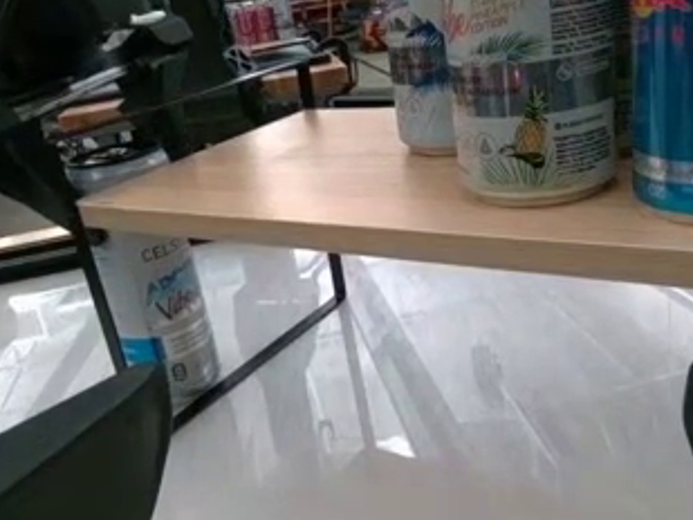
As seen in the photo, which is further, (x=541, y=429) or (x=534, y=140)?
(x=541, y=429)

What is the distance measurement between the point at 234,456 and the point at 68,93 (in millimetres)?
213

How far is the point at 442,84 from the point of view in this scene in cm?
31.9

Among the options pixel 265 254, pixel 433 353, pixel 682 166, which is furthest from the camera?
pixel 265 254

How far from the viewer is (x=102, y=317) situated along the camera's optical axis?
15.06 inches

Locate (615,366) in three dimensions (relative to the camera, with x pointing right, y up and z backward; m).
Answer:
(0.159, -0.063, -0.421)

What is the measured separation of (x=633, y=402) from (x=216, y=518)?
0.23 metres

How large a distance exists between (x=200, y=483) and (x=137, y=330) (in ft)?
0.32

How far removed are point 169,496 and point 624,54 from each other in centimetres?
30.4

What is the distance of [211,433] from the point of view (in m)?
0.43

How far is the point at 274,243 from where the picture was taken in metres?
0.29

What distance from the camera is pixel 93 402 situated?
8.8 cm

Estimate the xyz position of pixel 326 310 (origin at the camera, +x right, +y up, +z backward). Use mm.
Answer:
(-15, -39, -549)

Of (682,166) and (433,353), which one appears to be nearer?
(682,166)

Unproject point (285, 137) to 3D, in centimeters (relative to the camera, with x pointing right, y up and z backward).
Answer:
(-3.5, 7.0, -42.1)

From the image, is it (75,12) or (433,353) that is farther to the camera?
(433,353)

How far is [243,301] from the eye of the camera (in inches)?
23.42

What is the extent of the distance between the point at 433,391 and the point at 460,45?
24.1 cm

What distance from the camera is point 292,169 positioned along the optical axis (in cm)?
35.5

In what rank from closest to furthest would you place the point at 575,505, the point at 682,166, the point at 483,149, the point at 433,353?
the point at 682,166
the point at 483,149
the point at 575,505
the point at 433,353

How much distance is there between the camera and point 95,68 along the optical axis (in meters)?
0.40

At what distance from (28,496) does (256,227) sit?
227mm

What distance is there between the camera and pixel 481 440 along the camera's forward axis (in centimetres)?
38.2
